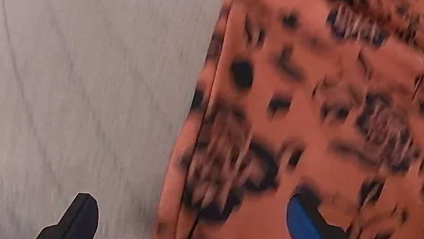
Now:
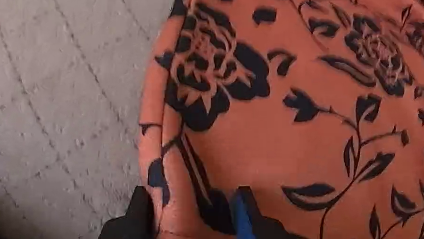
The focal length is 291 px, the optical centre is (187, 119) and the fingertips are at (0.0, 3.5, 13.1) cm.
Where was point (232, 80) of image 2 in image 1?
[246, 175]
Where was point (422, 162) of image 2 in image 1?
[420, 236]
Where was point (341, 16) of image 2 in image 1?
[355, 94]
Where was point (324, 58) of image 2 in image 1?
[334, 144]
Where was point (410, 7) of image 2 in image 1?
[422, 75]
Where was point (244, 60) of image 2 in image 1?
[258, 153]
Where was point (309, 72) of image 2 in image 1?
[319, 160]
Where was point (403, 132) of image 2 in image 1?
[404, 209]
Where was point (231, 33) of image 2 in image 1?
[247, 126]
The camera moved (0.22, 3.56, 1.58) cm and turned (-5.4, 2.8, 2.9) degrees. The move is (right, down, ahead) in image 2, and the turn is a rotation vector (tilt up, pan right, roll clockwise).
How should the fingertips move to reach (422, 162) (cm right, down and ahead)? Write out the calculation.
In image 1: (420, 236)
Lens distortion: too large to triangulate
Depth ≈ 14.7 cm
Right of the camera ≈ 15.9 cm
Down from the camera ≈ 2.9 cm
From the fingertips = (right, down, depth) - fingertips = (15.9, 2.9, 14.7) - (0.0, 3.5, 13.1) = (15.9, -0.6, 1.6) cm
Between the fingers? no
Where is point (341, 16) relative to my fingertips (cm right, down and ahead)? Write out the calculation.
In image 1: (355, 94)
Lens distortion: too large to triangulate
Depth ≈ 17.8 cm
Right of the camera ≈ 11.1 cm
Down from the camera ≈ -7.4 cm
From the fingertips = (right, down, depth) - fingertips = (11.1, -7.4, 17.8) - (0.0, 3.5, 13.1) = (11.1, -10.9, 4.7) cm
Between the fingers? no
